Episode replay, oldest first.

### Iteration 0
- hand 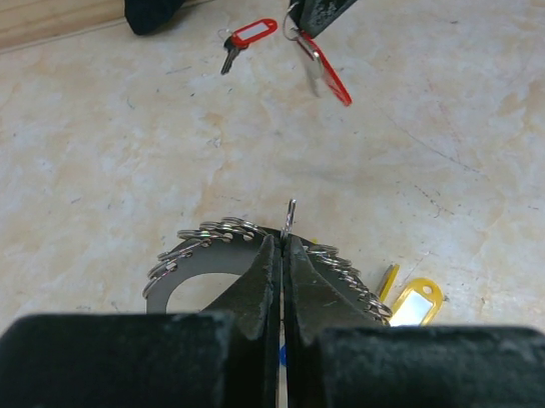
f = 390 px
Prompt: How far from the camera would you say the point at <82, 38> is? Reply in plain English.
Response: Somewhere near 417 millimeters.

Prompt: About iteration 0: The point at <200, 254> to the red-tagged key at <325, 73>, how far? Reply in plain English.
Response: I get 242 millimeters.


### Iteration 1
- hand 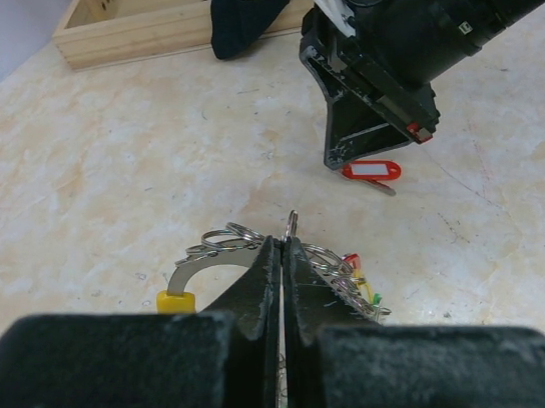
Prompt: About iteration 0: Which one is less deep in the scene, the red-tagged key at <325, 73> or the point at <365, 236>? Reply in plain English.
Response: The point at <365, 236> is the nearer one.

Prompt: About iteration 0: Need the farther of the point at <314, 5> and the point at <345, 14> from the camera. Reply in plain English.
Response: The point at <345, 14>.

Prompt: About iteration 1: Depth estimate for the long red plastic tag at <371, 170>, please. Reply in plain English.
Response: It's about 332 millimeters away.

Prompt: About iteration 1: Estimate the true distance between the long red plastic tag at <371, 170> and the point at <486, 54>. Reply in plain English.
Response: Roughly 194 millimeters in a straight line.

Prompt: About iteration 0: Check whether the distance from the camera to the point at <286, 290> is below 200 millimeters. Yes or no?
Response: Yes

